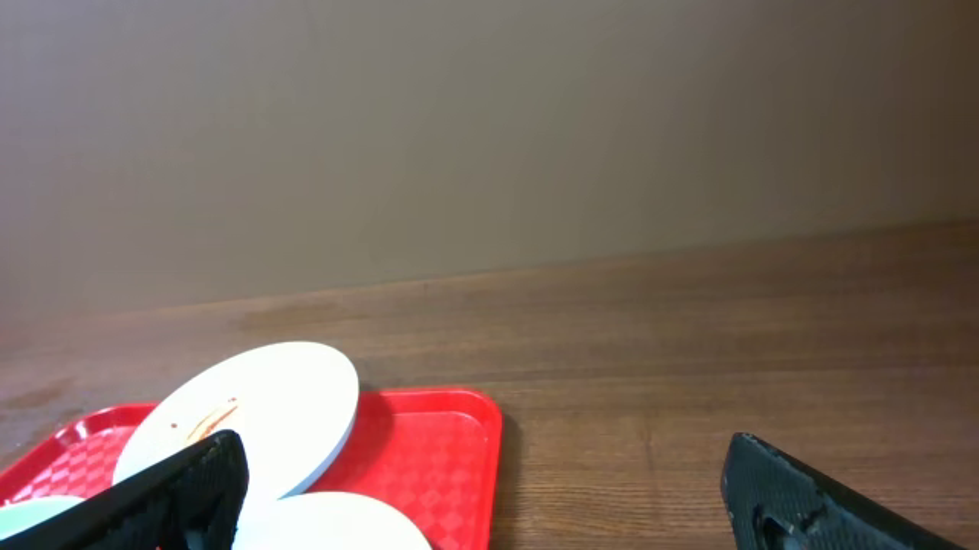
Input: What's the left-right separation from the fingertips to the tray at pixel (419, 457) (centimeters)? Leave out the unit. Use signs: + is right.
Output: -4.8
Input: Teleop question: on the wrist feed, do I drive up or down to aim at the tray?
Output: down
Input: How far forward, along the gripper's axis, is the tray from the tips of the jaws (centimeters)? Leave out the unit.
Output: 19.6
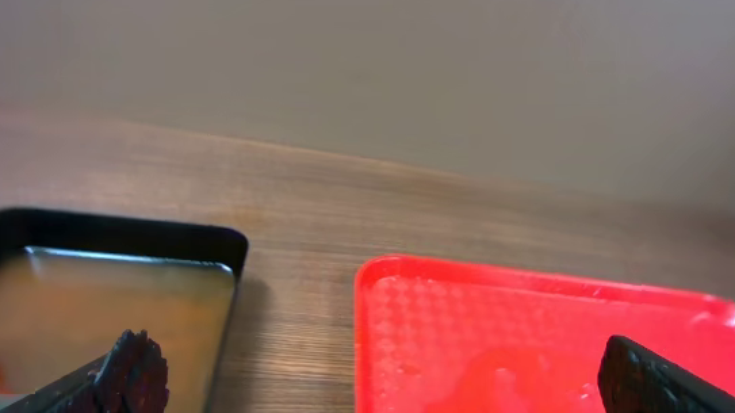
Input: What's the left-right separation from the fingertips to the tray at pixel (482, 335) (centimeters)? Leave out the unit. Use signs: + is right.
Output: 8.1
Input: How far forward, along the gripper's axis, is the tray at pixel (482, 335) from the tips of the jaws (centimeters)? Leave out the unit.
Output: 20.1
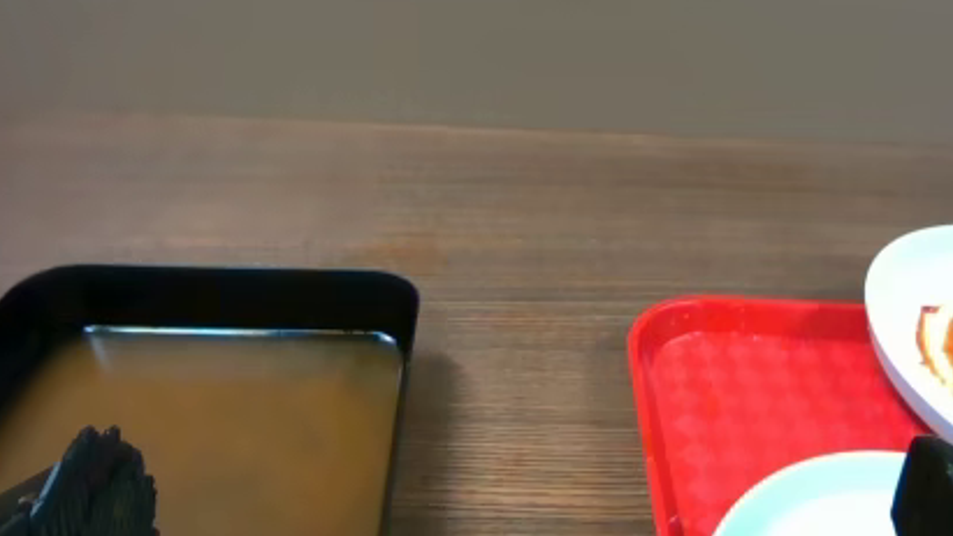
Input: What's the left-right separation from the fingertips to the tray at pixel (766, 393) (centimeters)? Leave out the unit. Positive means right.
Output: 11.6
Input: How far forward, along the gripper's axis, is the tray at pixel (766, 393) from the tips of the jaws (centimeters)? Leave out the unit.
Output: 21.2
